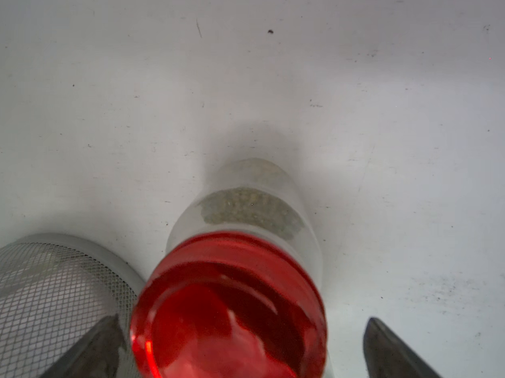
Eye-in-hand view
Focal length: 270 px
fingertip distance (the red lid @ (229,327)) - 2.0 centimeters.
